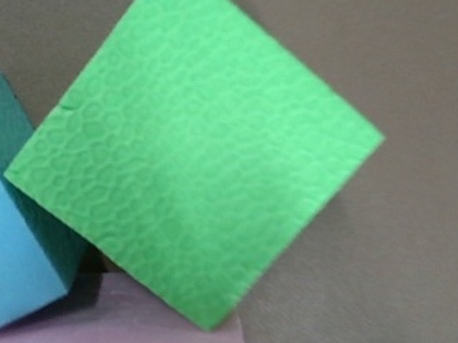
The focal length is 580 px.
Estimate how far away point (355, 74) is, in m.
0.183
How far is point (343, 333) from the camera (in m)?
0.203
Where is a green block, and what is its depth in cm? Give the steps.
Pixel: (196, 146)
Edges: (100, 249), (279, 44)
Size in pixels = √((279 - 100)² + (249 - 44)²) = 272 px
Physical size ≈ 5.9 cm
Depth = focal length × physical size / size in pixels = 580 × 5.9 / 272 = 12.6 cm
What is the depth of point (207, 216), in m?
0.130
